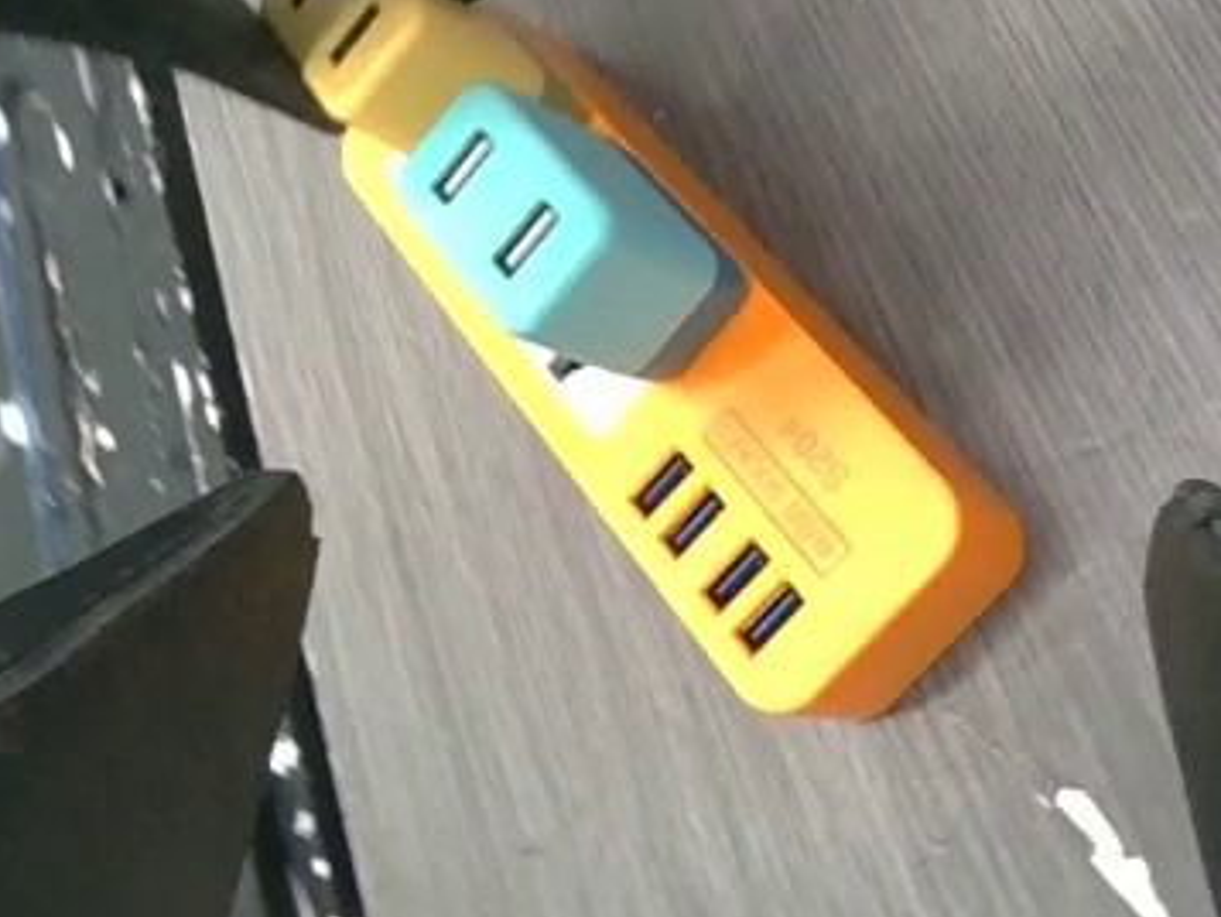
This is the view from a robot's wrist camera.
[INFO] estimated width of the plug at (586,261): 1.3 inches
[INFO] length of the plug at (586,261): 2.2 inches
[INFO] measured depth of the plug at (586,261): 8.5 inches
